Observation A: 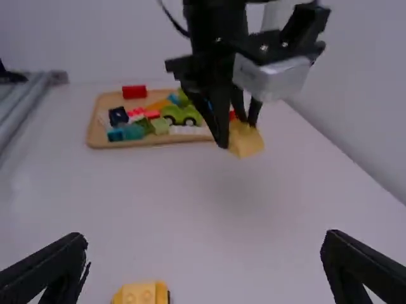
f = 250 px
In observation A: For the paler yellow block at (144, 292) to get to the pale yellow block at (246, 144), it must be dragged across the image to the right.
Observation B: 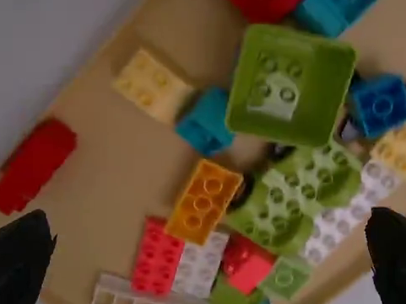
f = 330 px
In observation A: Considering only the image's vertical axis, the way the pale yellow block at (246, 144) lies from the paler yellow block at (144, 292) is up.
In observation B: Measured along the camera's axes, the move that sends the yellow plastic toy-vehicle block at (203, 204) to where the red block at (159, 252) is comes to 3.4 cm to the left, 4.5 cm down and 2.3 cm forward.
